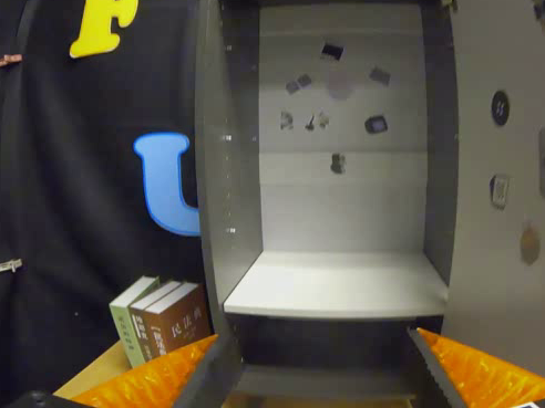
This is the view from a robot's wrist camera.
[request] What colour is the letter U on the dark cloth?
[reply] Light blue
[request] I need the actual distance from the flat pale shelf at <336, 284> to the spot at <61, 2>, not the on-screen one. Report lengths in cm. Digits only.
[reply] 126.2
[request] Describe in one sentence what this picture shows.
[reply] An open grey cabinet with an empty shelf stands beside a black cloth backdrop with large letters on it, with a few books at the lower left and orange-tipped gripper fingers at the bottom.
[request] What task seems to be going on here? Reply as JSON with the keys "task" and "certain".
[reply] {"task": "possibly reaching toward an open cabinet, with the gripper empty as far as can be seen", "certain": false}
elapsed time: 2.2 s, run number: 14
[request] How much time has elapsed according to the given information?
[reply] The elapsed time is 2.2 seconds.
